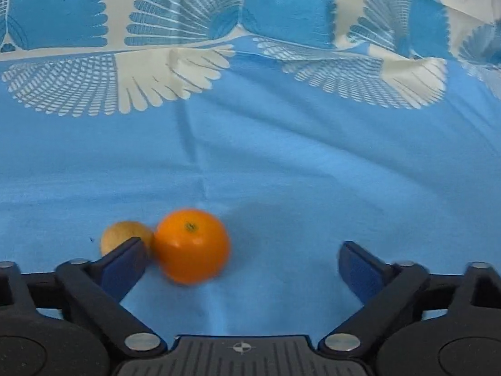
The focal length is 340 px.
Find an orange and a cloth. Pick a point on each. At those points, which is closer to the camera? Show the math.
Orange: at (191, 245), depth ≈ 14.7 cm
Cloth: at (292, 168), depth ≈ 22.6 cm
Depths: 14.7 < 22.6
Answer: orange
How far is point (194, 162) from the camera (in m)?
0.23
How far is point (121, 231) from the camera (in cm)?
15.3
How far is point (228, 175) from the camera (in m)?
0.22
